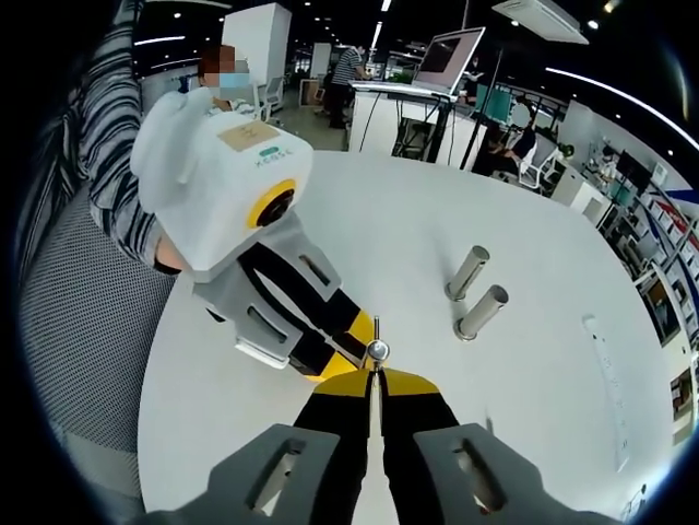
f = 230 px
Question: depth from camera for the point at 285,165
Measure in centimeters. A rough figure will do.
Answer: ~8 centimeters.

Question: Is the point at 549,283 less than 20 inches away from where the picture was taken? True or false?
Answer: True.

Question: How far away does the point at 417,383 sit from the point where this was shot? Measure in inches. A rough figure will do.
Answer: ~4 inches.

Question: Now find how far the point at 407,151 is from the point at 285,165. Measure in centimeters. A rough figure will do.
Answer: ~258 centimeters.

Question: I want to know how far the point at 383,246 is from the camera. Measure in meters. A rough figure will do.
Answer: ~0.28 meters.

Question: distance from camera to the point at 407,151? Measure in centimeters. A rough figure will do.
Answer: ~228 centimeters.

